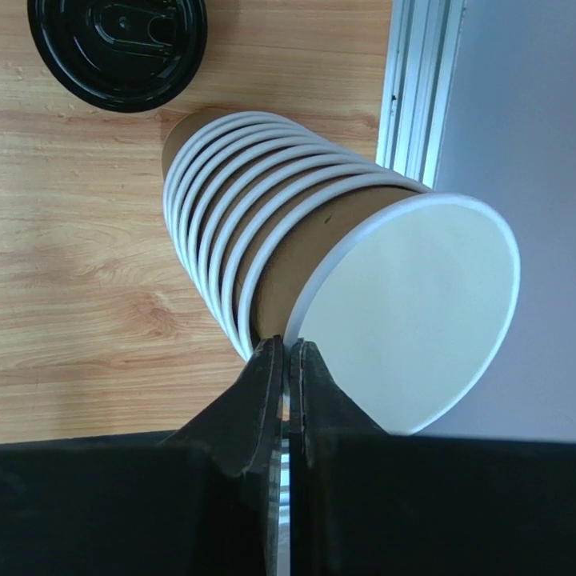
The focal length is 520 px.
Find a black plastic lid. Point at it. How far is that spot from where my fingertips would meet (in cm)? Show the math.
Where the fingertips would meet: pixel (282, 345), depth ≈ 14.9 cm
Black plastic lid: pixel (122, 46), depth ≈ 28.2 cm
Forward = object depth - fingertip depth = 28.2 - 14.9 = 13.3 cm
Right of the fingertips ≈ -8.9 cm
Down from the fingertips ≈ -14.9 cm
Distance = √(forward² + right² + down²) = √(13.3² + (-8.9)² + (-14.9)²) = 21.9 cm
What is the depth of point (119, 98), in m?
0.283
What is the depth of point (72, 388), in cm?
40.5
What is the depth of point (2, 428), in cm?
41.1
